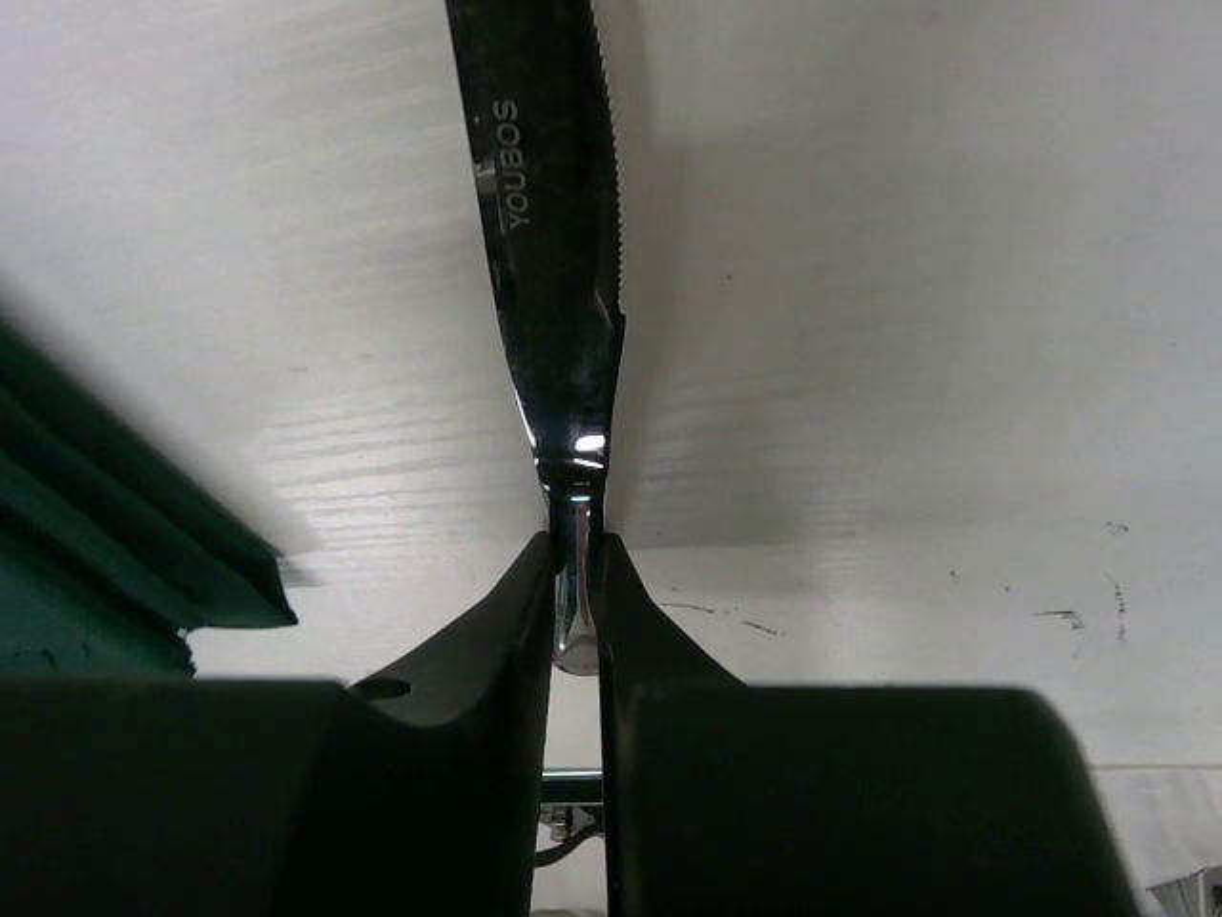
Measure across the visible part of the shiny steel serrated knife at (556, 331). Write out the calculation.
Physical span ≈ 1.5 cm
Opposite edges: (502, 340), (623, 320)
Span in pixels = √((623 - 502)² + (340 - 320)²) = 123 px
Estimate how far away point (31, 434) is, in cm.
11.1
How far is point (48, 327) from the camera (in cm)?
10.6
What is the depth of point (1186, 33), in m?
0.07
